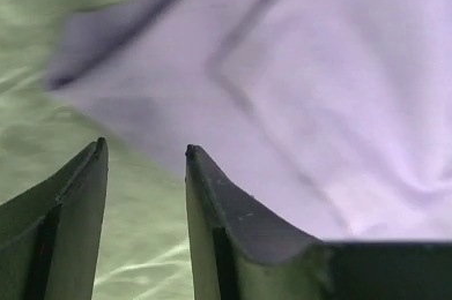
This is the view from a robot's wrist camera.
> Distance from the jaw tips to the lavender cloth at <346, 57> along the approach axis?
0.085 metres
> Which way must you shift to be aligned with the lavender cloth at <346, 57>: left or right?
right
